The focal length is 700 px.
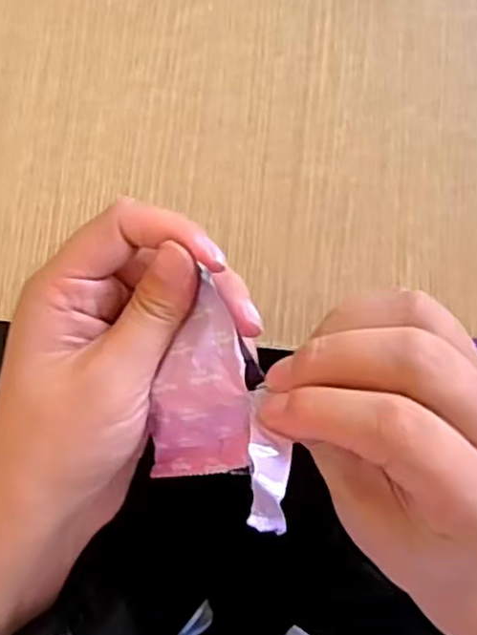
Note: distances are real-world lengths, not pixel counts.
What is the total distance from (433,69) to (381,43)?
29mm

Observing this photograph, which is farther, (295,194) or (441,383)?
(295,194)

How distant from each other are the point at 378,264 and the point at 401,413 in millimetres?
145

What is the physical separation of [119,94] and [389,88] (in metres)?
0.137

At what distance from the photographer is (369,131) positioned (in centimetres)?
35.1

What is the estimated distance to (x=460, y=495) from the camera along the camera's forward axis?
0.226 metres

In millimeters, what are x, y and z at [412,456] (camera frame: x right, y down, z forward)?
(51, 40, 220)

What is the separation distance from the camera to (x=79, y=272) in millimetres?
270

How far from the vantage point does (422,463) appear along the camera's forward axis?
22.1cm

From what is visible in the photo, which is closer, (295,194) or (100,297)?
(100,297)

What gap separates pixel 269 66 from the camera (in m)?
0.344

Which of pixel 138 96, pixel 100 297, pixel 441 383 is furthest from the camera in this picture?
pixel 138 96

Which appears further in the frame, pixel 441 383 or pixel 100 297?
pixel 100 297

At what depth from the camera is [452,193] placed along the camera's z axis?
1.169 ft

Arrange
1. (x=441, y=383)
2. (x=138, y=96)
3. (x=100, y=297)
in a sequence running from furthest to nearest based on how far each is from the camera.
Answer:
(x=138, y=96), (x=100, y=297), (x=441, y=383)

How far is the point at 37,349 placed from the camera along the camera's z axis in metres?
0.272

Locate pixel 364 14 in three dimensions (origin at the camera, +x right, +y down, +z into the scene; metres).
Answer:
(0.065, -0.156, 0.348)

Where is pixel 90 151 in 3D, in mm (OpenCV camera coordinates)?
(-74, -83, 336)

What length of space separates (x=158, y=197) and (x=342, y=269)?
98 mm

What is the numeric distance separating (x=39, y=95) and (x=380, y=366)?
218mm

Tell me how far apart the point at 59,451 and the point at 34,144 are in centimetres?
15.5

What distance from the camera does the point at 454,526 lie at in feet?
0.769

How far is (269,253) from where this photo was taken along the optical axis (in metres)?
0.347
